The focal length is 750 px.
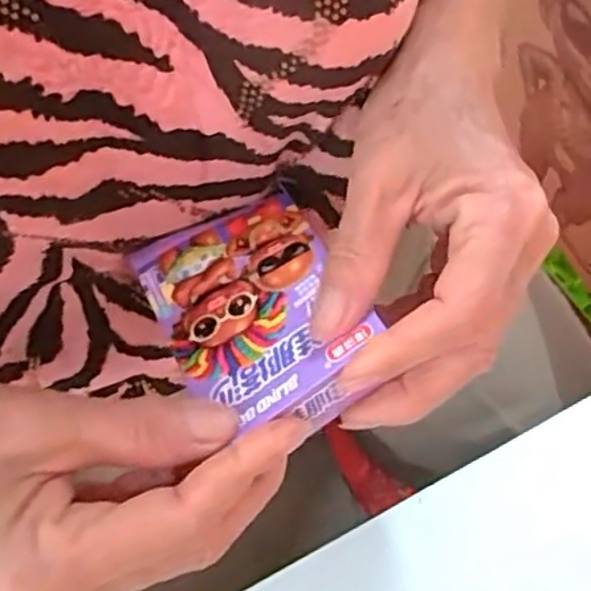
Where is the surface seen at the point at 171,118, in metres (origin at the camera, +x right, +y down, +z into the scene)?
(-0.038, -0.056, 0.247)

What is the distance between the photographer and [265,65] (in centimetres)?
23.3

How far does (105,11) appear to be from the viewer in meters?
0.215

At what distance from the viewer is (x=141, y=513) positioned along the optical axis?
22.3 cm

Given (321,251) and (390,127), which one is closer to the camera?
(390,127)

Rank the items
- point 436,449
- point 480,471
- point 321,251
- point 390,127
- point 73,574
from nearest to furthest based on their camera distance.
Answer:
point 73,574, point 390,127, point 321,251, point 480,471, point 436,449

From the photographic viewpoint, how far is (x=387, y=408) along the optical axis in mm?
250

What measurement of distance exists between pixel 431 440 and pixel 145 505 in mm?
329

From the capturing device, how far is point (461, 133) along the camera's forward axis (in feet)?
0.777

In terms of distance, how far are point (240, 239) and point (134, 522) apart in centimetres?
11.2

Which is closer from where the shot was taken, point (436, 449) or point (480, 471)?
point (480, 471)

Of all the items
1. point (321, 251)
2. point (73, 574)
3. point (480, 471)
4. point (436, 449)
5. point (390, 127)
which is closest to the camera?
point (73, 574)

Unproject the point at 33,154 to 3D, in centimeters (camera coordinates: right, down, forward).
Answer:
(-7.5, -4.2, 23.5)

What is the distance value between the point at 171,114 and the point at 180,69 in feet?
0.057

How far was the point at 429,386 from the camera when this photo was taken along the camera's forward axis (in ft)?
0.797

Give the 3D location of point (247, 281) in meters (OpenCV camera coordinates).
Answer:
(-0.016, -0.005, 0.277)

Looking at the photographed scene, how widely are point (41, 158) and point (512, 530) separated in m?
0.276

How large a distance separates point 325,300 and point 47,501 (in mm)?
98

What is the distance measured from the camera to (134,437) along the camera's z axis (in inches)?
9.21

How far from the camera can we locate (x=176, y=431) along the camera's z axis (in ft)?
0.781

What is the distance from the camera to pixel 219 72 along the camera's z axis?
0.235m

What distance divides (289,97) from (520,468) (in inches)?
9.36
